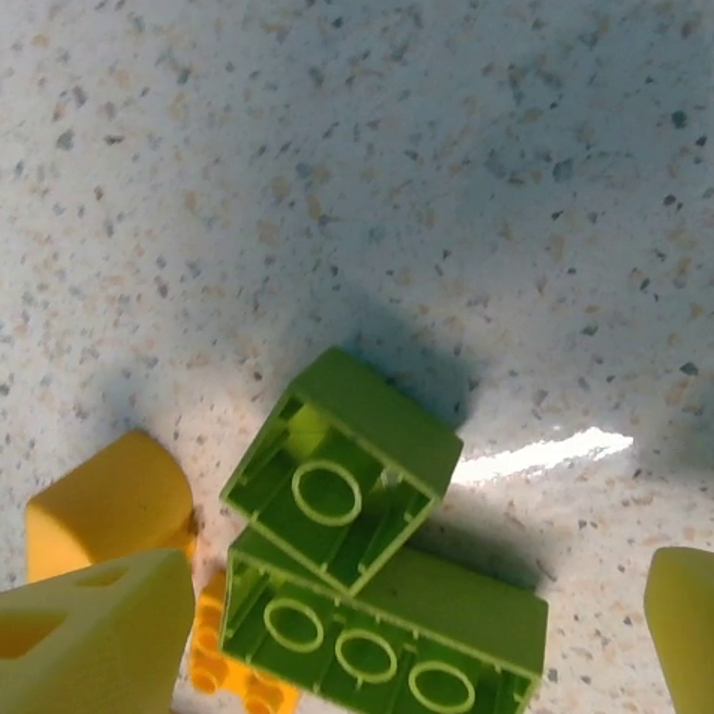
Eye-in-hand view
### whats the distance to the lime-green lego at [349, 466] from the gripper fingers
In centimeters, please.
2.2cm

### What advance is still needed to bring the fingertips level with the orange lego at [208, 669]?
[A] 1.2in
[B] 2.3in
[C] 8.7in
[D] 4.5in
[A]

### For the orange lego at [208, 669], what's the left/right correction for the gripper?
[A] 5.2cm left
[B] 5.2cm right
[A]

